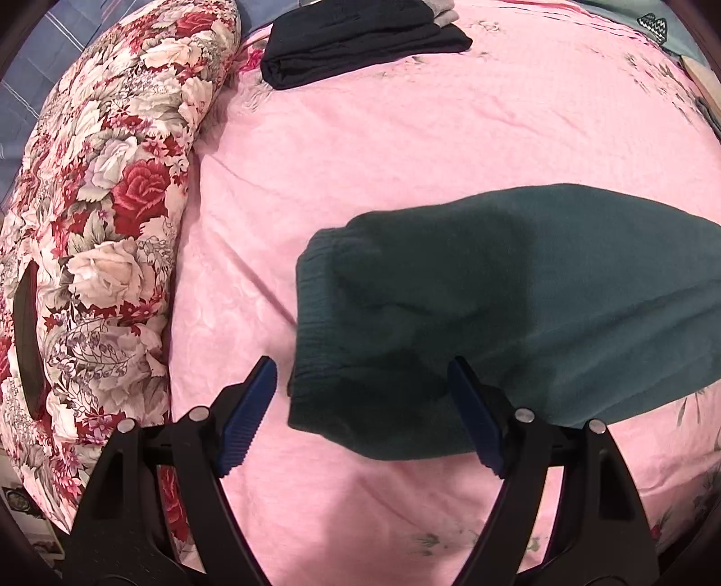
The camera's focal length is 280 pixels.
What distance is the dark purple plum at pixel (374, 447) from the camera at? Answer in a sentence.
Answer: I don't see any dark purple plum in this image.
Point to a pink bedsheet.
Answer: (405, 135)
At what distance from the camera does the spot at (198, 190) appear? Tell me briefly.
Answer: Somewhere near 23.6 cm.
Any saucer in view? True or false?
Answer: false
